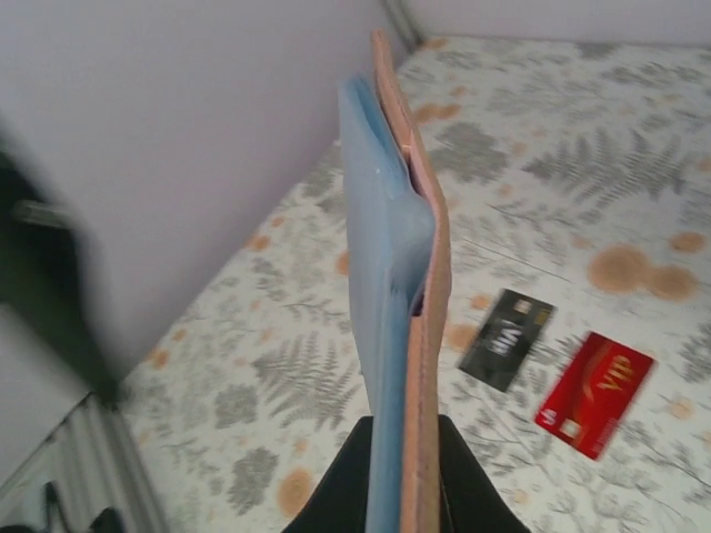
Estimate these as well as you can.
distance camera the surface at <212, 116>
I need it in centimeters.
66.0 cm
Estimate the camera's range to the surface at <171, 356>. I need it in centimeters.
65.4 cm
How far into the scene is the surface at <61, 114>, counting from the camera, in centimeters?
56.8 cm
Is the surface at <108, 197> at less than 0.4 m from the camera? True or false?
False
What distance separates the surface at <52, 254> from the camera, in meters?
0.130 m
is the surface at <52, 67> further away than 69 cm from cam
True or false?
False
